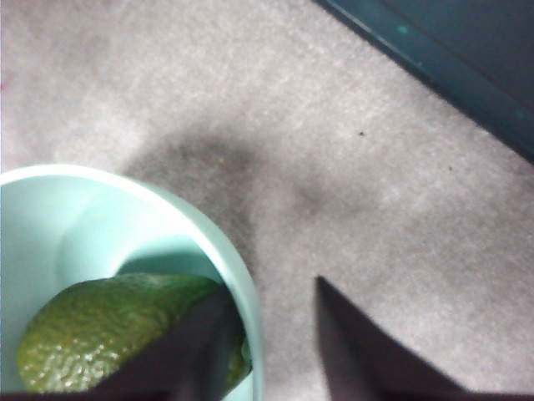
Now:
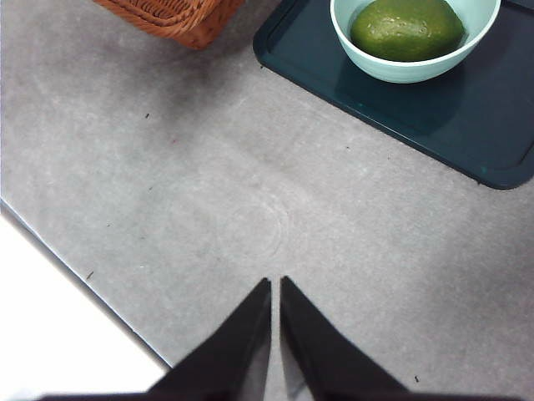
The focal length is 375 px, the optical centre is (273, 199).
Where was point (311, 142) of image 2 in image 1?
[283, 115]
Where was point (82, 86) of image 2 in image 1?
out of view
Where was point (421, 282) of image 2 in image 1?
out of view
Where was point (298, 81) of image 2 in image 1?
out of view
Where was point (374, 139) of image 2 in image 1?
[423, 120]
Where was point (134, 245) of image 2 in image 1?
out of view
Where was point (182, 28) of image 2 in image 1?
out of view
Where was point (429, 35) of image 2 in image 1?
out of view
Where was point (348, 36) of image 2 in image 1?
out of view
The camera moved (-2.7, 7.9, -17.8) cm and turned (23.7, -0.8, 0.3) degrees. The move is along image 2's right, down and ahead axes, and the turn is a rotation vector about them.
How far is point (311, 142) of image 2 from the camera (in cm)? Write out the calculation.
Same point in image 1: (283, 115)
Lens distortion: small
With the camera's turn undone = (283, 115) rotated by (-23.7, 0.8, -0.3) degrees = (288, 272)
Parallax in y = 272 − 142 = 130 px
Pixels from centre = 272 − 199 = 73 px
Depth = (focal length × move down − pixels from centre × move ahead) / parallax = (375 × 7.9 − 73 × (-17.8)) / 130 = (2962.5 − (-1299.4)) / 130 = 4261.9 / 130 = 32.8 cm
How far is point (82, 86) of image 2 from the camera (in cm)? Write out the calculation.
Same point in image 1: out of view, so can't triangulate
Depth ≈ 40.0 cm
